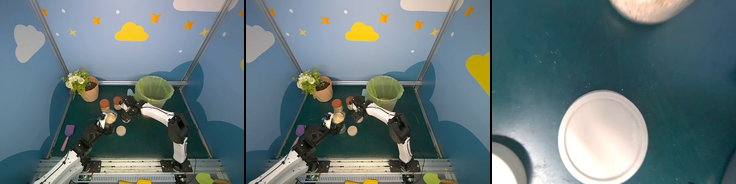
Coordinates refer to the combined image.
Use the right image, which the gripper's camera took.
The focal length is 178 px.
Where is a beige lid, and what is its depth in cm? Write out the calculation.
Pixel: (602, 138)
Opposite edges: (570, 174), (635, 105)
Span in the image = √((635 - 570)² + (174 - 105)²) = 95 px
Real span ≈ 8.1 cm
Distance from the camera = focal length · real span / span in the image = 178 · 8.1 / 95 = 15.2 cm
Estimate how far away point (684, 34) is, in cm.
17.4
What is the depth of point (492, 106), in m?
0.174
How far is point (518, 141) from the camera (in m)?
0.176
